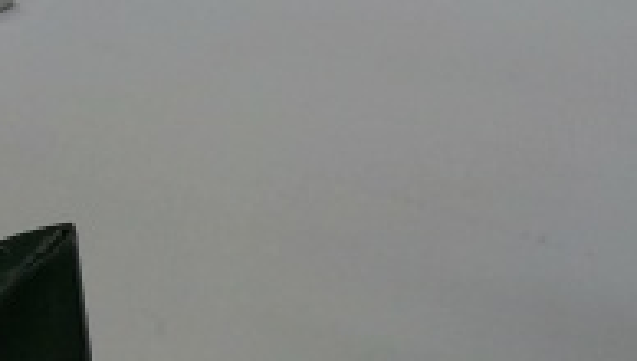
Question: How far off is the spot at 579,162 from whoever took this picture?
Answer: 9.3 in.

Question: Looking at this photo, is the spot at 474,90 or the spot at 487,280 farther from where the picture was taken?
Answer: The spot at 474,90.

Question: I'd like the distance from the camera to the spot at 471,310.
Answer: 7.7 in.

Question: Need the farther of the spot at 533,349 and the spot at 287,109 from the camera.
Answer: The spot at 287,109.

